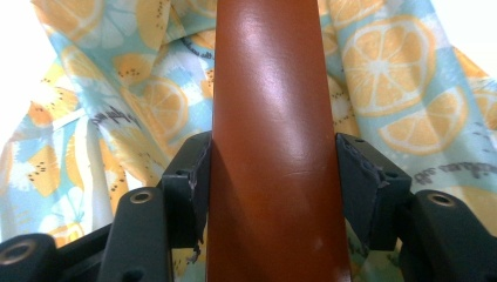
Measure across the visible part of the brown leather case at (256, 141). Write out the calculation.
Actual size: about 4.4 cm
Edges: (213, 141), (334, 141)
Size in the image = 334 - 213 = 121 px
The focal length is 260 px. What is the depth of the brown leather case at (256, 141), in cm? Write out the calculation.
Depth = focal length * actual size / size in the image = 260 * 4.4 / 121 = 9.5 cm
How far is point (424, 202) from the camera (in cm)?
6.3
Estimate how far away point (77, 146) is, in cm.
14.9
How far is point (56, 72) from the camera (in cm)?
16.4
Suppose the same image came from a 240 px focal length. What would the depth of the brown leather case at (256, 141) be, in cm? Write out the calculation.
Depth = focal length * actual size / size in the image = 240 * 4.4 / 121 = 8.7 cm
